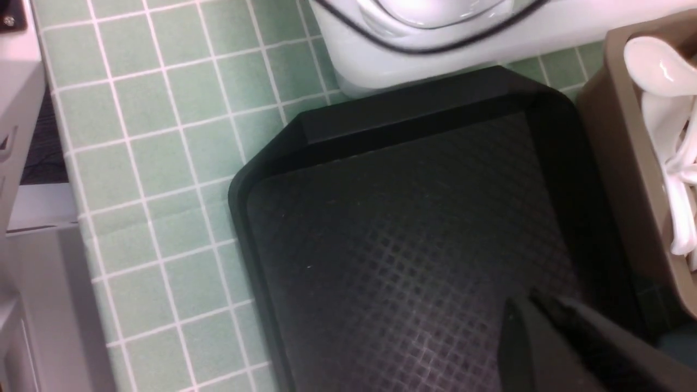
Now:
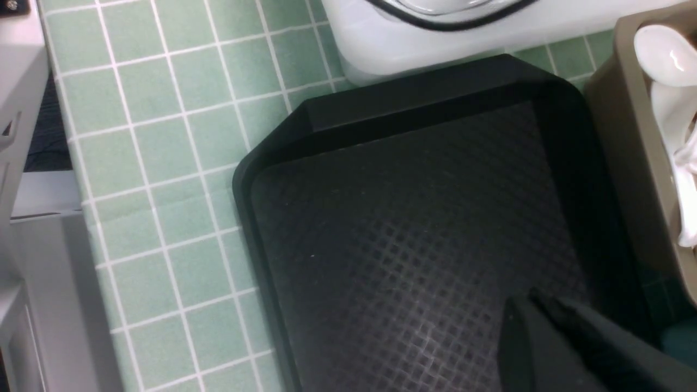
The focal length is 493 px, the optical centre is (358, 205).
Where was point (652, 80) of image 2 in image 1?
[642, 91]
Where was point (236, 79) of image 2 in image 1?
[231, 93]
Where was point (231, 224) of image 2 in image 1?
[227, 236]
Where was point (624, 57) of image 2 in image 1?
[615, 68]
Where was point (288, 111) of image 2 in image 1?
[284, 123]
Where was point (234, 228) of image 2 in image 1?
[230, 241]
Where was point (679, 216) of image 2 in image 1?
[671, 224]
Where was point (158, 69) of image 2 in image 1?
[154, 83]
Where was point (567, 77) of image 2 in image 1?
[559, 87]
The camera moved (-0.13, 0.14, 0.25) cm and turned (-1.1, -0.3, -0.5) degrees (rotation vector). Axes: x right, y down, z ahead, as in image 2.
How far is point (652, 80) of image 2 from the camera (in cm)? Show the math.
Same point in image 1: (642, 91)
Lens distortion: small
Without the rotation = (642, 91) rotated by (1.1, 0.3, 0.5) degrees = (648, 83)
Disparity in x = 648 − 652 = -4 px, too small to triangulate
Estimated depth ≈ 36.7 cm
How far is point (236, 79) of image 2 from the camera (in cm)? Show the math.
Same point in image 1: (231, 93)
Lens distortion: small
Without the rotation = (231, 93) rotated by (1.1, 0.3, 0.5) degrees = (234, 82)
Disparity in y = 82 − 79 = 3 px, too small to triangulate
Estimated depth ≈ 39.2 cm
